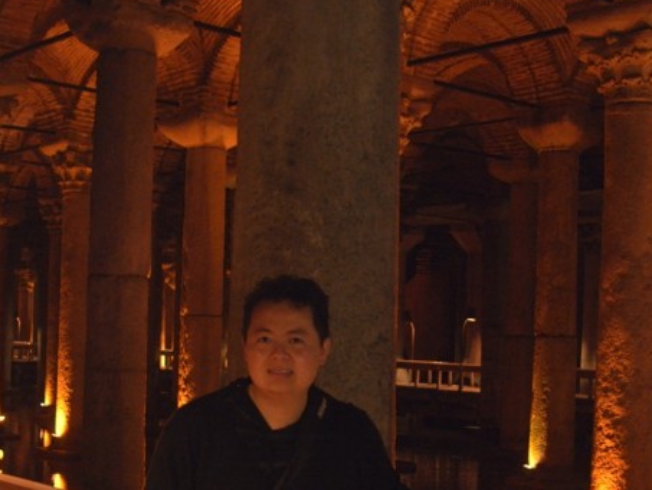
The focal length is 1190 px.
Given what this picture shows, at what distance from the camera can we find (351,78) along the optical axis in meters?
3.29

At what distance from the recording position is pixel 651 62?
11333 mm

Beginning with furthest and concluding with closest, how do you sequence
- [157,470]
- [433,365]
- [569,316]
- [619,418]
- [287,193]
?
1. [433,365]
2. [569,316]
3. [619,418]
4. [287,193]
5. [157,470]

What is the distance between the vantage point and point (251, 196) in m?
3.29

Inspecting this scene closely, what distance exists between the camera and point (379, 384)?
328cm

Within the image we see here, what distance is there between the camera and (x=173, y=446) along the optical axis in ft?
8.09

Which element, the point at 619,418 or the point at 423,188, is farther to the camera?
the point at 423,188

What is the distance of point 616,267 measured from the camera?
11.1 metres

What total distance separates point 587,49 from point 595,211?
58.1ft

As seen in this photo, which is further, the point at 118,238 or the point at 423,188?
the point at 423,188

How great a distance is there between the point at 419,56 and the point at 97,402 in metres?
6.47

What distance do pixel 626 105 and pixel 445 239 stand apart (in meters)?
24.6

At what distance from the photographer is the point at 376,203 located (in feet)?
10.9

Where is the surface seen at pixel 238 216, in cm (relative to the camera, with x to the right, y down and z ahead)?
(-25, -8, 337)

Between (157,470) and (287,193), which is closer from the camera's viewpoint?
(157,470)

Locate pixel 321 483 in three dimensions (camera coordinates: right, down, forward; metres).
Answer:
(-0.01, 0.50, 2.50)

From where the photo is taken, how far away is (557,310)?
14934 mm

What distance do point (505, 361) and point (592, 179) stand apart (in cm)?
1119

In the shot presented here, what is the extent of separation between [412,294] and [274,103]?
33.7 metres

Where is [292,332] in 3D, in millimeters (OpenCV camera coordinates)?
(-70, 184, 2506)

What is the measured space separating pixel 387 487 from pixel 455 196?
93.2ft

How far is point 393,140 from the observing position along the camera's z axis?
11.3 ft

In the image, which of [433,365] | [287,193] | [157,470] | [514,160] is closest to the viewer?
[157,470]
